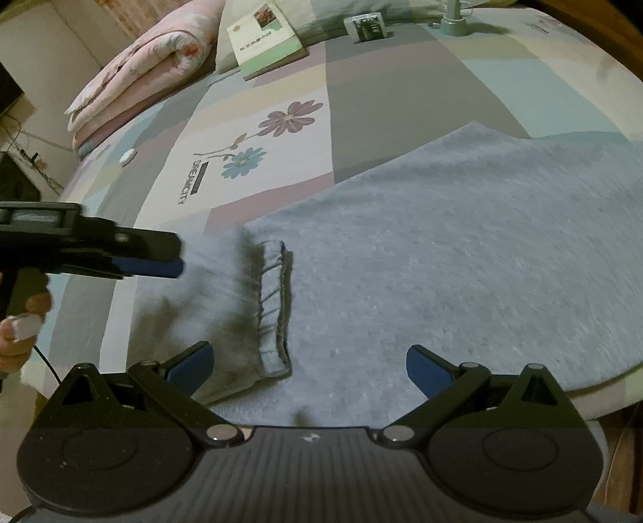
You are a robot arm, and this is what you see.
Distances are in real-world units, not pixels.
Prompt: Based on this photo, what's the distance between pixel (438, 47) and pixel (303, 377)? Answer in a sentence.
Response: It comes to 23.6 inches.

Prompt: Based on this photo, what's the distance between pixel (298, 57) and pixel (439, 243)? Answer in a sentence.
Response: It comes to 24.1 inches.

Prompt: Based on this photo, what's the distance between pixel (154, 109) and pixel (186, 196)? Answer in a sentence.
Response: It comes to 28.3 inches.

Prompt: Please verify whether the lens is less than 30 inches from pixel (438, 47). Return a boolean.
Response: True

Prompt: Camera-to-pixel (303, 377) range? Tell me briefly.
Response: Estimated at 8.7 inches.

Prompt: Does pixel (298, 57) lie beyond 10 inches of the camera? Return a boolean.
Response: True

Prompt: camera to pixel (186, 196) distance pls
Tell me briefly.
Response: 16.7 inches.

